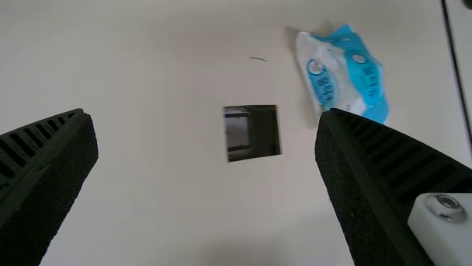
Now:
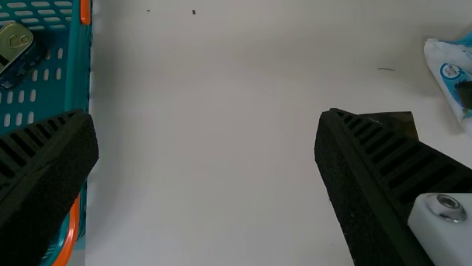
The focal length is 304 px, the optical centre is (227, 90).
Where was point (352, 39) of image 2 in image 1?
[227, 21]
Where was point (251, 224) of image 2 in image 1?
[88, 238]
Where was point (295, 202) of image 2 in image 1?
[144, 207]
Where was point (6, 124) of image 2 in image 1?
out of view
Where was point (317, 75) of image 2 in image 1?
[184, 60]
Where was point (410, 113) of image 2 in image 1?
[274, 106]
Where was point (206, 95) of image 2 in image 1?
[36, 76]
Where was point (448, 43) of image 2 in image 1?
[316, 39]
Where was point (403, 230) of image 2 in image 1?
on the gripper
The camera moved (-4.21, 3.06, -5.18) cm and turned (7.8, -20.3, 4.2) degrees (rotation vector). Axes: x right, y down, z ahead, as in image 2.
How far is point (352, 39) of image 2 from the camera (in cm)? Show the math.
Match in image 1: (227, 21)
Lens distortion: small
With the camera's turn undone = (227, 21) rotated by (-7.8, 20.3, -4.2) degrees = (334, 57)
Disparity in x = 334 - 352 = -18 px
Pixels from centre = 334 - 227 = 107 px
Depth = (focal length × move right - pixels from centre × move ahead) / disparity = (304 × (-4.21) - 107 × (-5.18)) / (-18) = (-1279.84 - (-554.26)) / (-18) = -725.58 / (-18) = 40.3 cm
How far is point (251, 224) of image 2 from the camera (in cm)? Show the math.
Match in image 1: (88, 238)
Lens distortion: small
With the camera's turn undone = (88, 238) rotated by (-7.8, 20.3, -4.2) degrees = (211, 283)
Disparity in y = 283 - 224 = 59 px
Pixels from centre = 283 - 90 = 193 px
Depth = (focal length × move down - pixels from centre × move ahead) / disparity = (304 × 3.06 - 193 × (-5.18)) / 59 = (930.24 - (-999.74)) / 59 = 1929.98 / 59 = 32.7 cm
